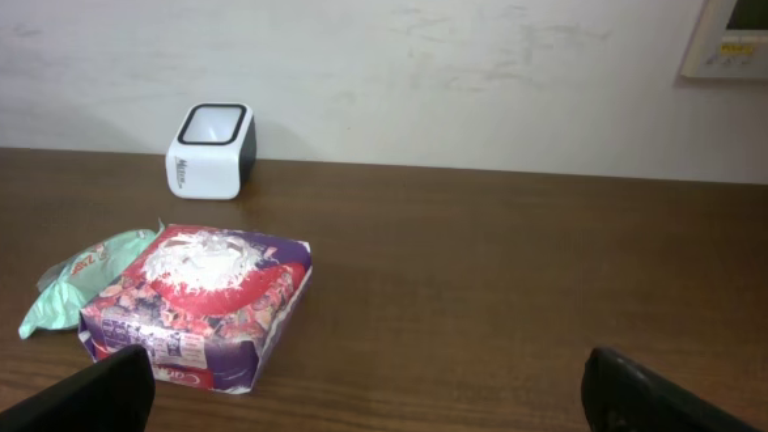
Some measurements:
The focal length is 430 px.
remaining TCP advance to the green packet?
~197 mm
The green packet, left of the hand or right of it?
Left
